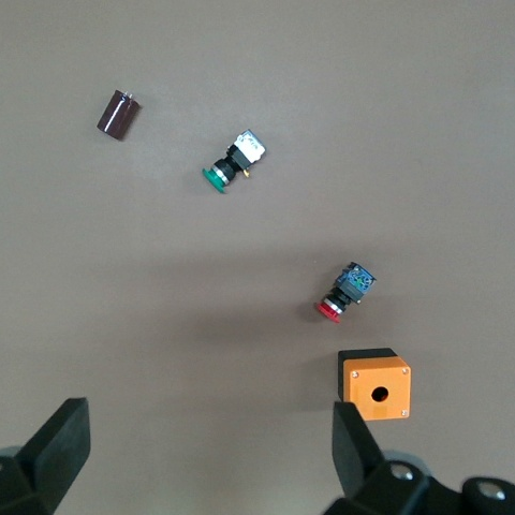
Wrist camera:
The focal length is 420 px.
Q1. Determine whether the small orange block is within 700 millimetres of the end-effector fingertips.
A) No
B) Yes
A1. B) Yes

